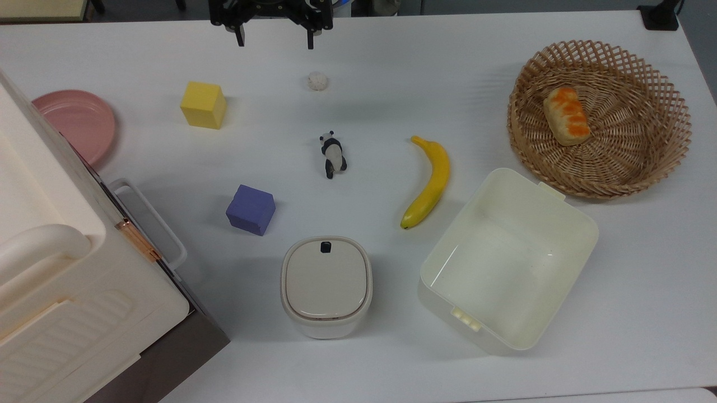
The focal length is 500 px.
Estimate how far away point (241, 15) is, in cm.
60.7
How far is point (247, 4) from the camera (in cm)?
59.6
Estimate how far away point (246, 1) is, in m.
0.592
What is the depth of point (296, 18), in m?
0.610
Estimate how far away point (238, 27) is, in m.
0.642
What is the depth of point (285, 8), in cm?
59.2
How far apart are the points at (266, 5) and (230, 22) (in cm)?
5.8
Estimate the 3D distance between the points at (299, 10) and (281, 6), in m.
0.039
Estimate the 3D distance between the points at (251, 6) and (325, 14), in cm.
8.8
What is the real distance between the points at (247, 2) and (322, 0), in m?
0.089
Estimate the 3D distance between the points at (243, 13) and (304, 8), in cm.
7.6
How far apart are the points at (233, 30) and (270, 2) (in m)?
0.111
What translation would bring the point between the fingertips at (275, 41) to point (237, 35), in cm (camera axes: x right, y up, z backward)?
-4.6, -0.2, 2.8
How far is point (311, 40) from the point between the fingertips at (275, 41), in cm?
5.4
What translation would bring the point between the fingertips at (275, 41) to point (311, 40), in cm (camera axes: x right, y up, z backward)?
5.1, -0.5, 2.1
